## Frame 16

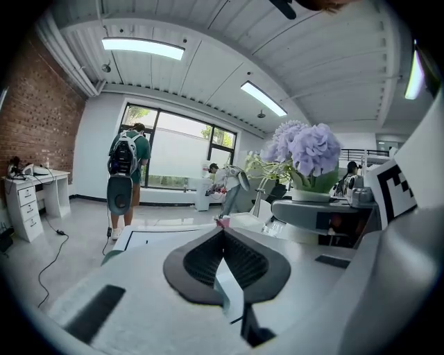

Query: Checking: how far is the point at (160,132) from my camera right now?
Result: The point at (160,132) sits about 2.44 m away.
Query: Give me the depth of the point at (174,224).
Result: It's about 1.79 m away.
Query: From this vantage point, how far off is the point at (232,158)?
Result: 3.67 m from the camera.
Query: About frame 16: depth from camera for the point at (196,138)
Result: That's 2.97 m.
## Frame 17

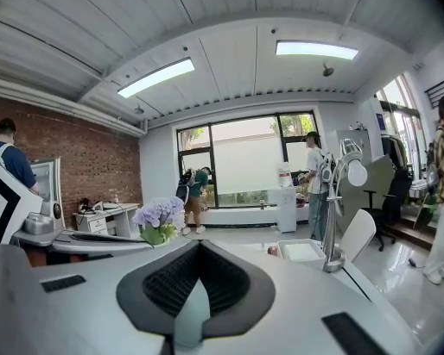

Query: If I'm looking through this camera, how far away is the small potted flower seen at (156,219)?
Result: It's about 0.26 m away.
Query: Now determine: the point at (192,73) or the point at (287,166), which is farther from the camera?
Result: The point at (287,166) is further away.
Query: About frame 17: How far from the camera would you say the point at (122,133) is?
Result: That's 2.56 m.
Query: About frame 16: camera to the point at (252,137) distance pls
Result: Estimated at 3.64 m.
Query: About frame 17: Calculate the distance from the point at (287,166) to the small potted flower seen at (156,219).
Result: I get 2.55 m.
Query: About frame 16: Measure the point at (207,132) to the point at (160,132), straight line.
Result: roughly 1.39 m
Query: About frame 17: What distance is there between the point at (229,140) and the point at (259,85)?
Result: Around 1.37 m.
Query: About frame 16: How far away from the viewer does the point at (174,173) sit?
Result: About 2.75 m.
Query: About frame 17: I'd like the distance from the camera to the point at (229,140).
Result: It's roughly 3.10 m from the lens.
